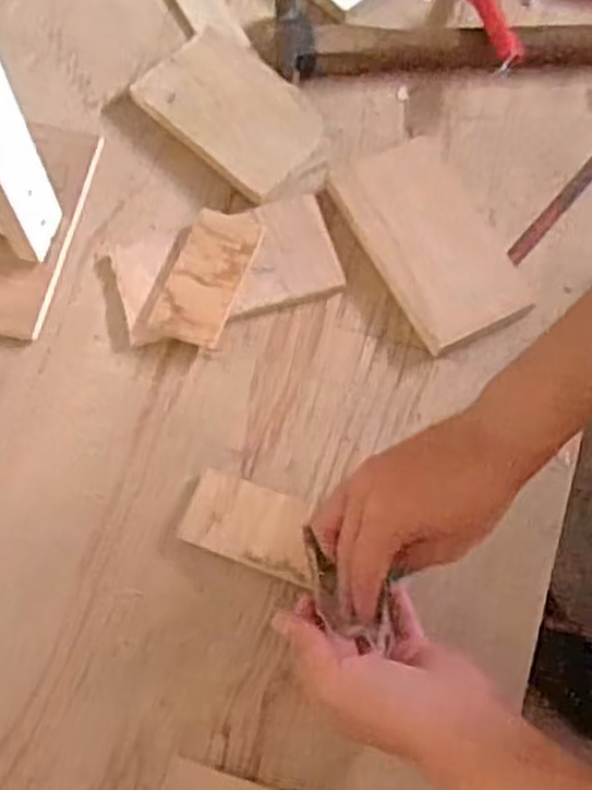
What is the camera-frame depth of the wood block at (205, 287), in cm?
61.5
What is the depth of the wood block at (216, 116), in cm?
66.2
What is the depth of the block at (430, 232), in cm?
62.1
